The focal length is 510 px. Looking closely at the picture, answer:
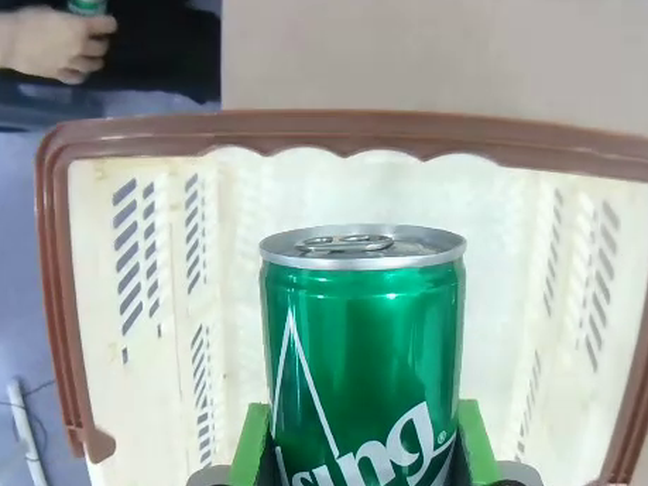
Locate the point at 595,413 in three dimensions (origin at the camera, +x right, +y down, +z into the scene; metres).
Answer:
(0.121, 0.074, 0.198)

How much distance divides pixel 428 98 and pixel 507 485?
29.9 centimetres

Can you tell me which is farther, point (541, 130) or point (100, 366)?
point (100, 366)

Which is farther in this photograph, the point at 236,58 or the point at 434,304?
the point at 236,58

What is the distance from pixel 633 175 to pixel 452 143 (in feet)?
0.210

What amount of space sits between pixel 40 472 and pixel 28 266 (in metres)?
0.775

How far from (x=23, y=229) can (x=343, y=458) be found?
156.3 centimetres

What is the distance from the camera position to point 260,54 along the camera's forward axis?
0.364 meters

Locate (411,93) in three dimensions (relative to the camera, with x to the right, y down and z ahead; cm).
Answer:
(6.2, -10.7, 35.3)

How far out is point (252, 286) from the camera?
15.49 inches

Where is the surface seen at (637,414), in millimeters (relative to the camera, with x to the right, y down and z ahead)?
(120, 63, 162)

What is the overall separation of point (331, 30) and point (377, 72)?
0.047 m

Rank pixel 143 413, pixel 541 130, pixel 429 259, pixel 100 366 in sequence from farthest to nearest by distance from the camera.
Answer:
pixel 143 413
pixel 100 366
pixel 541 130
pixel 429 259

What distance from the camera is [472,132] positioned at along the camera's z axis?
0.158 meters

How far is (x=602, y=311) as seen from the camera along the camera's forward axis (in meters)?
0.209

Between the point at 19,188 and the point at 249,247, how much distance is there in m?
1.300

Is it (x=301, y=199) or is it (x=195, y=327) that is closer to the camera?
(x=195, y=327)

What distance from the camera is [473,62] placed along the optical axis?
342 mm

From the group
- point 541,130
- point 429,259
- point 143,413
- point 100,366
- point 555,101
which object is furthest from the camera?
point 555,101

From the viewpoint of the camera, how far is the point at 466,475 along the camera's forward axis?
0.108 m

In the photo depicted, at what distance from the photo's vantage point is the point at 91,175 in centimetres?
20.7

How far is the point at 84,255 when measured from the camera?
206 mm

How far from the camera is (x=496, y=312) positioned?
0.366m
